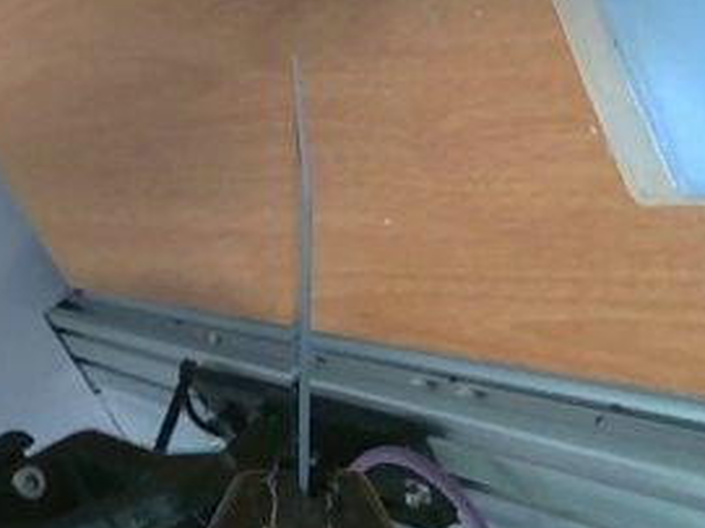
- From where this photo was taken, how far away is the surface at <251, 409>? (Unit: m)
- 0.582 meters.
- i need the depth for the surface at <316, 198>
(Unit: m)
- 0.419 meters.
- Say the depth of the surface at <157, 329>. (Unit: m)
- 0.647 meters.
